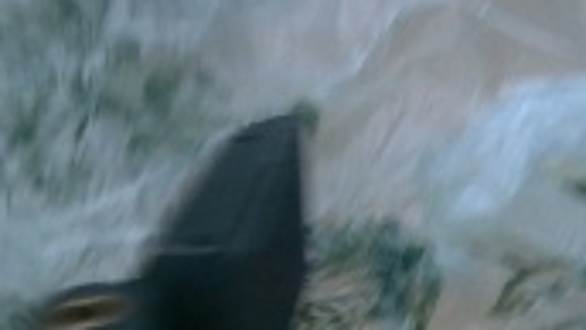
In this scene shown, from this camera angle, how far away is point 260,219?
0.078 m

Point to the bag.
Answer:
(359, 192)

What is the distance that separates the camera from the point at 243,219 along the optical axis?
0.077 meters

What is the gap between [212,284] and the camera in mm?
72

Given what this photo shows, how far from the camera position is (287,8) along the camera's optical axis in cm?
16.3

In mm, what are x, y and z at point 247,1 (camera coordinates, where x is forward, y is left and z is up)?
(164, 10, 36)

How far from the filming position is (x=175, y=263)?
0.236 ft

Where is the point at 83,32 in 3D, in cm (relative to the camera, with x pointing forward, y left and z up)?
(16.4, 4.3, 2.8)

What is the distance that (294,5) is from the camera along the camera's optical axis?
0.163 m

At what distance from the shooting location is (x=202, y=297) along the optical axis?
0.236ft

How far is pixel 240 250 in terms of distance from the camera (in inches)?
2.84
